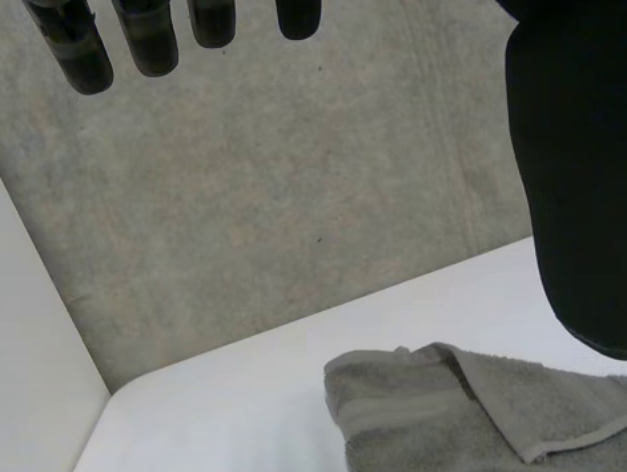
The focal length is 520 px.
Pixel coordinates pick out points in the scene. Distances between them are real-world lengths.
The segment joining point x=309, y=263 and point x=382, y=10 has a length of 13.6 inches.
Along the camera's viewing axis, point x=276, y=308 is 29.4 inches out.
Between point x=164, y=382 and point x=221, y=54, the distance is 17.3 inches.
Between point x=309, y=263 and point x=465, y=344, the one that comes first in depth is point x=465, y=344.
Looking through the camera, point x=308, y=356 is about 25.2 inches away.
